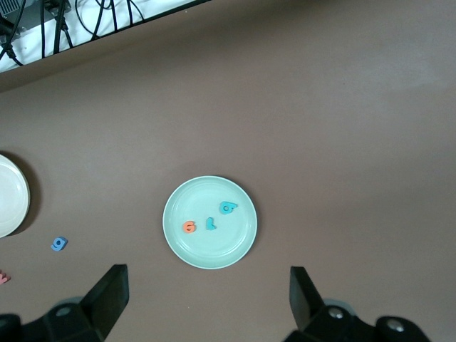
So how far away from us is the blue plate at pixel (209,215) in this picture? -> About 59.6 centimeters
Find the true width of the blue plate at pixel (209,215). -> About 19.8 centimeters
